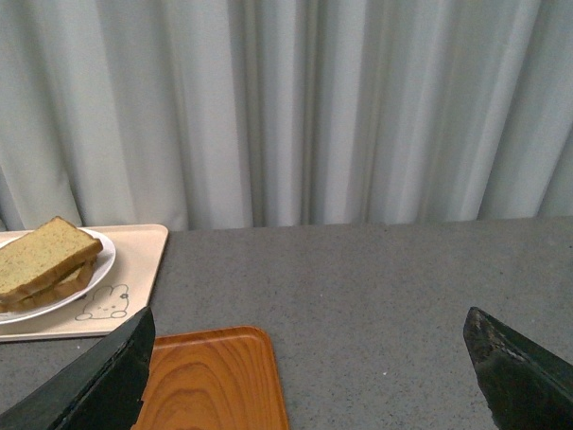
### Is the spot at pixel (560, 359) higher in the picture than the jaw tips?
Nope.

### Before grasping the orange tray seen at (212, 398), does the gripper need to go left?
Yep.

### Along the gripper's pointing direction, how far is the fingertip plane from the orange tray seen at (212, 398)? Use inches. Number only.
7.0

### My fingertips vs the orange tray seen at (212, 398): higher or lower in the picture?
Higher.

